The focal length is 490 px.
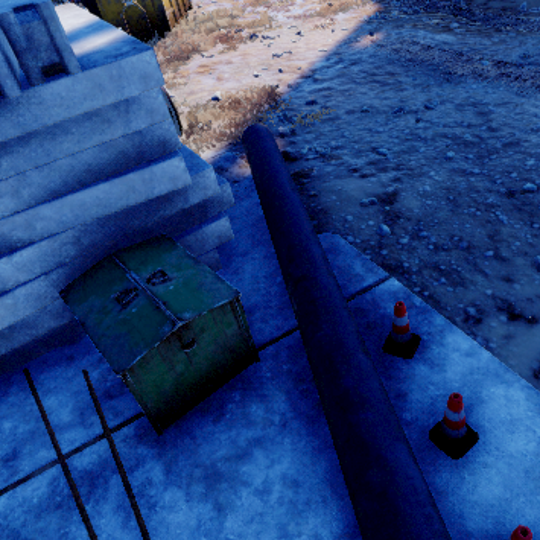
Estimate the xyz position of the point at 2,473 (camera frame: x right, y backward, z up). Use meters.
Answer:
(-2.14, -4.06, -1.64)

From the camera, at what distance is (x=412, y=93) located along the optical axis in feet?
27.2

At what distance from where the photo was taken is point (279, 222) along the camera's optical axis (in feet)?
17.1

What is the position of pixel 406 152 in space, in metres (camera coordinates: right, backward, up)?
(1.90, -6.59, 1.62)

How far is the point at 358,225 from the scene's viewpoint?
562 cm

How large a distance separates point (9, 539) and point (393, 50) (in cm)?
993

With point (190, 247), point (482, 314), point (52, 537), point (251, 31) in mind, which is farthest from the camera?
point (251, 31)

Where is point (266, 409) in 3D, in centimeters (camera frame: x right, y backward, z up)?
(-1, -399, -113)

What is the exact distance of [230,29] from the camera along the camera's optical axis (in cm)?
1431

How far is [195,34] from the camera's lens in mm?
13734

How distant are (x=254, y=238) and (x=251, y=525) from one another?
331 cm

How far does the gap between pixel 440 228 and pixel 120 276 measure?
3387 mm

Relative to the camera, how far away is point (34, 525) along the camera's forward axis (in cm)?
366

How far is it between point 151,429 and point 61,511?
82cm

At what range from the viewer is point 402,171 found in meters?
6.25

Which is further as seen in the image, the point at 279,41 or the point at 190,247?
the point at 279,41

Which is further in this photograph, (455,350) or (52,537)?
(455,350)

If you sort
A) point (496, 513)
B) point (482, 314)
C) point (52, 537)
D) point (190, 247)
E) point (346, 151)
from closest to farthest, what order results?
point (496, 513) → point (52, 537) → point (482, 314) → point (190, 247) → point (346, 151)

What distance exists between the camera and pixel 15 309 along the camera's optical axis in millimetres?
4535

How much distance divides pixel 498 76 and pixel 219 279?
6.50m

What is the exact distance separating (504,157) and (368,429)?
4.36m

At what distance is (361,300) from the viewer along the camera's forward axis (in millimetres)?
4707

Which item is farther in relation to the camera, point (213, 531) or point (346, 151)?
point (346, 151)
